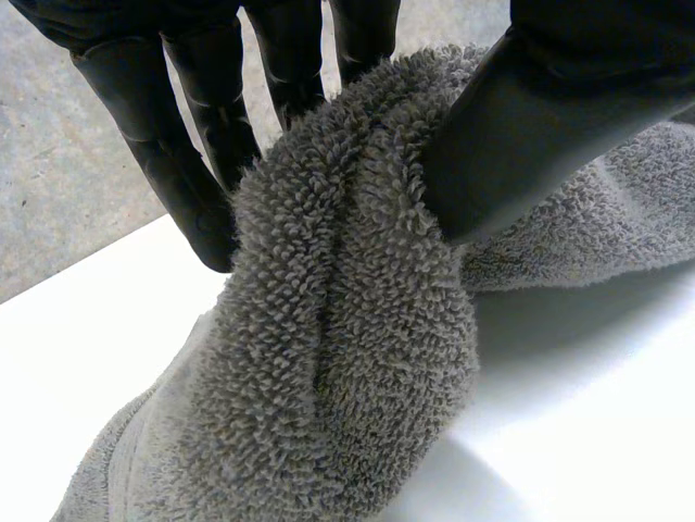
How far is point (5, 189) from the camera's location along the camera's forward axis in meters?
0.54

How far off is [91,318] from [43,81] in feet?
1.07

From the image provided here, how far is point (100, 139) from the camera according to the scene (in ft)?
1.91

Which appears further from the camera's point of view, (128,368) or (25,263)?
(25,263)

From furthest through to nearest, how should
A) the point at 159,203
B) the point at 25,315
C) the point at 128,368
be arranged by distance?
the point at 159,203 → the point at 25,315 → the point at 128,368

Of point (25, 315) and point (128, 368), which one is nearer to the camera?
point (128, 368)

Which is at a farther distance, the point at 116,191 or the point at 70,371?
the point at 116,191

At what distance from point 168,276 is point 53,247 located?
0.26 m

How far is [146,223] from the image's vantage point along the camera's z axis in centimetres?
64.0

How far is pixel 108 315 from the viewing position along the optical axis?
42.4cm

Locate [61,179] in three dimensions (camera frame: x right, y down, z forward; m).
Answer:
(-0.387, -0.114, 0.569)

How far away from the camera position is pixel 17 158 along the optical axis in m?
0.54

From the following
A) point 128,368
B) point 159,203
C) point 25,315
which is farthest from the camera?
point 159,203

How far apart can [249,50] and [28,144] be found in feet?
1.10

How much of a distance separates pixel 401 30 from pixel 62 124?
2.005ft

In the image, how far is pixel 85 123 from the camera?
569 mm

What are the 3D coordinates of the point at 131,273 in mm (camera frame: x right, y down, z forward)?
(-252, 10, 494)

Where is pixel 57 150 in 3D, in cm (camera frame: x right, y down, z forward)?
(-38.6, -15.1, 55.9)

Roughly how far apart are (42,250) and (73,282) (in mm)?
88

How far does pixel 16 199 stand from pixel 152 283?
26.3 cm

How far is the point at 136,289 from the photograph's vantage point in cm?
45.1

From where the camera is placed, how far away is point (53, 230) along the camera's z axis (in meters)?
0.58

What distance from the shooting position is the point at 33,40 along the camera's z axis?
0.52 metres
